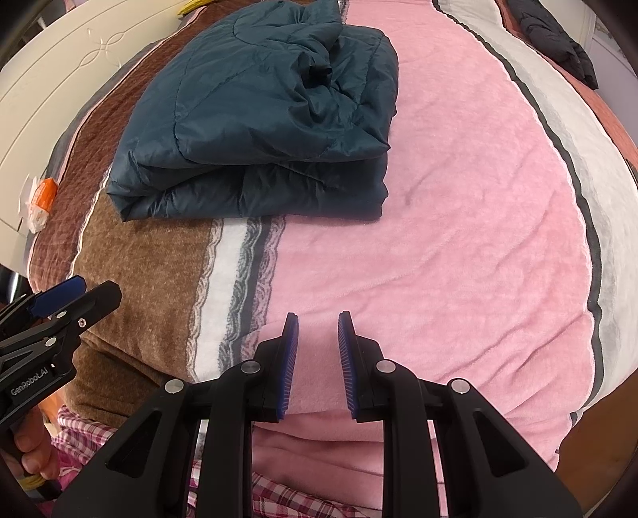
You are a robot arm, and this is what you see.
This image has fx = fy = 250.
Operator: Tell me the distance from the viewpoint to the point at x=150, y=114. (Unit: centimeters) Tell me briefly.
Robot: About 12.7 cm.
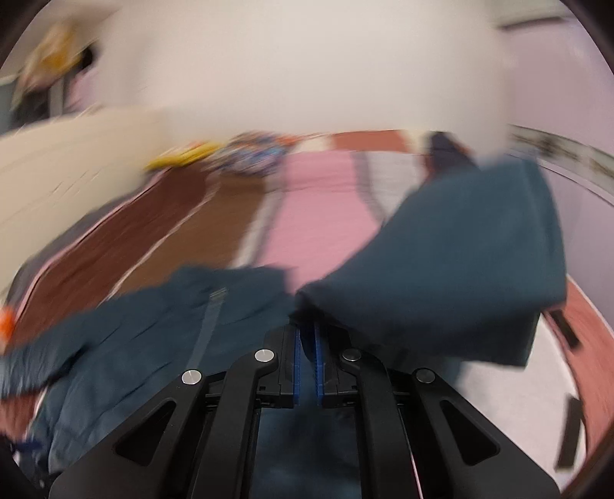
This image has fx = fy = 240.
Operator: Tell me the distance from the viewpoint to the point at x=278, y=270. (Unit: centimeters) Tell me briefly.
Robot: About 51.5 cm.
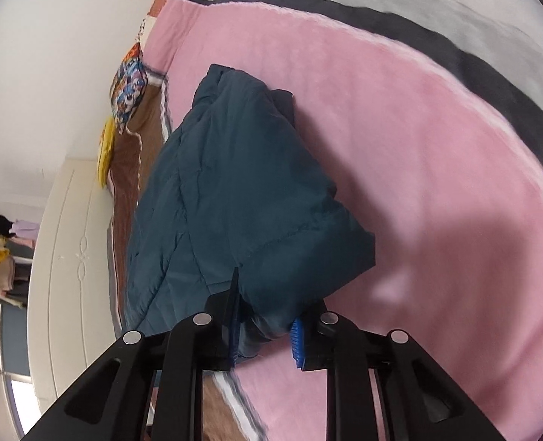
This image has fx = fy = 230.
Operator: Tell me the distance from the viewpoint to the point at x=407, y=356. (Unit: centimeters) Tell me briefly.
Robot: About 5.4 cm.
